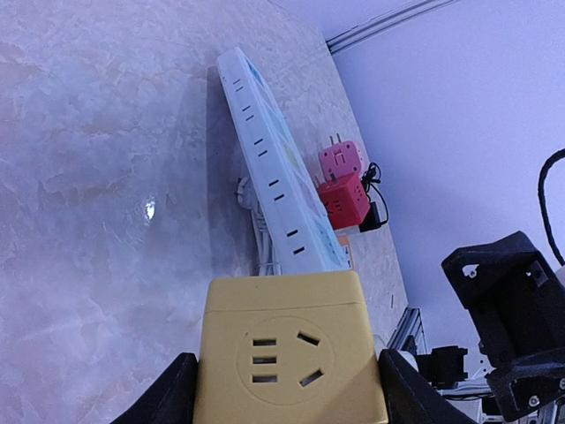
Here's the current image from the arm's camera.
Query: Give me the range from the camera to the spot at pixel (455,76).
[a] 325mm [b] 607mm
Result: b
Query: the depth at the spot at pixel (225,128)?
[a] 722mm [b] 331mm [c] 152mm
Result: b
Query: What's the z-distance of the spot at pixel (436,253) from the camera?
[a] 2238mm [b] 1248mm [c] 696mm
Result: c
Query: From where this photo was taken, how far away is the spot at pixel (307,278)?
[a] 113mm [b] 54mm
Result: a
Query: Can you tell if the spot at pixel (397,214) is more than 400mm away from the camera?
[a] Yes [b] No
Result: a
